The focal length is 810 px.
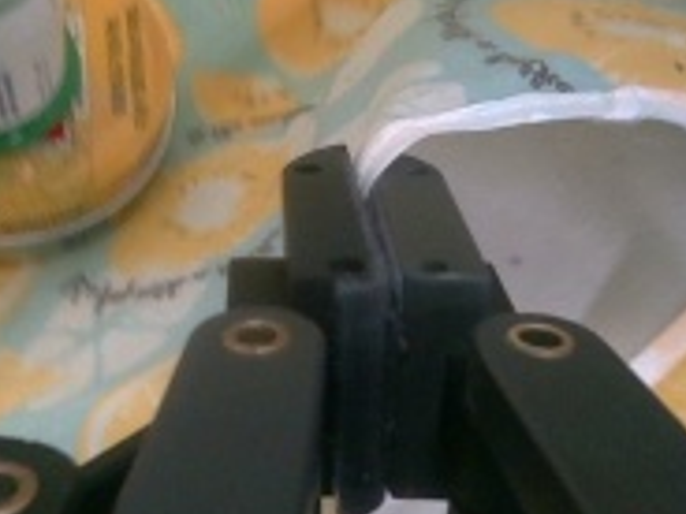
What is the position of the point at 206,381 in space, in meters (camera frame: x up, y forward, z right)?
(-0.011, 0.073, -0.013)

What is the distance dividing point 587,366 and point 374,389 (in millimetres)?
24

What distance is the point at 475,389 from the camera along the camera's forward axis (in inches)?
3.17

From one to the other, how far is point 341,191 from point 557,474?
0.185 feet

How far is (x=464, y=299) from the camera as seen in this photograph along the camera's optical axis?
9.1 cm

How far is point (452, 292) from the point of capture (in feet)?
0.298

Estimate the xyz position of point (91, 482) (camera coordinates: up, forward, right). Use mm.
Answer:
(-19, 66, -21)

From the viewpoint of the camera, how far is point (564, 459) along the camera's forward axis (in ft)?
0.214

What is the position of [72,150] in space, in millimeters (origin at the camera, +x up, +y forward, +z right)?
(24, 182, -62)

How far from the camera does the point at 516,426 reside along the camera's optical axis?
72 millimetres

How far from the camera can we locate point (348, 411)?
0.091 m

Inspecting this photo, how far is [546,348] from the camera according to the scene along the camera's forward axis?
0.084 m

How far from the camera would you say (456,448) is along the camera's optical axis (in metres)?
0.091

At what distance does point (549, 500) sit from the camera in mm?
65
